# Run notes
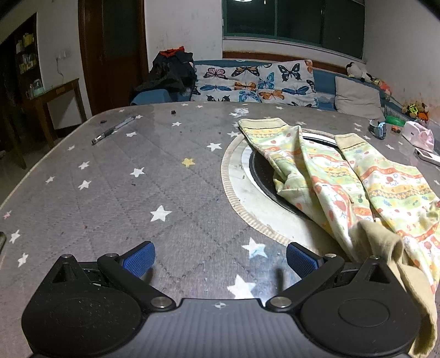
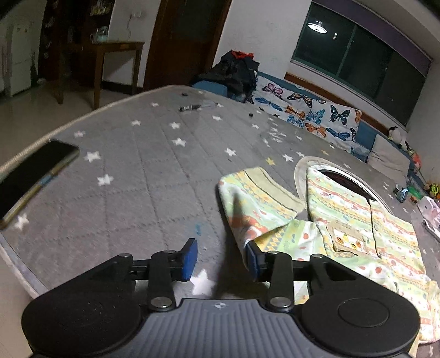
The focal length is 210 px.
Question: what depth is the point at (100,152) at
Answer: about 26.0cm

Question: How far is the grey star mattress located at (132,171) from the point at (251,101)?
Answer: about 174.2cm

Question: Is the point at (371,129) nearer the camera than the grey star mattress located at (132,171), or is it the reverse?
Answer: the grey star mattress located at (132,171)

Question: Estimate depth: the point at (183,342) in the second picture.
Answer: about 4.1cm

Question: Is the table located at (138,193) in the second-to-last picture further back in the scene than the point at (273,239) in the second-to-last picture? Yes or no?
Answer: yes

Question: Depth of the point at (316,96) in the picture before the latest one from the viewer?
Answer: about 166.5cm

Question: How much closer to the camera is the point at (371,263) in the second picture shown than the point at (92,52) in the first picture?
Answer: 141.4cm

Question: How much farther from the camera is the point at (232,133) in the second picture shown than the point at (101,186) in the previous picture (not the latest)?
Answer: 16.3cm

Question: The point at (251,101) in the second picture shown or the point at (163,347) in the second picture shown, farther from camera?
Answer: the point at (251,101) in the second picture shown

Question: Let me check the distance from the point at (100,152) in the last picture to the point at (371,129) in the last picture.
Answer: about 238.3cm

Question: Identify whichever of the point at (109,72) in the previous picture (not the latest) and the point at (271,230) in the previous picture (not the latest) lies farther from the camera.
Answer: the point at (109,72) in the previous picture (not the latest)

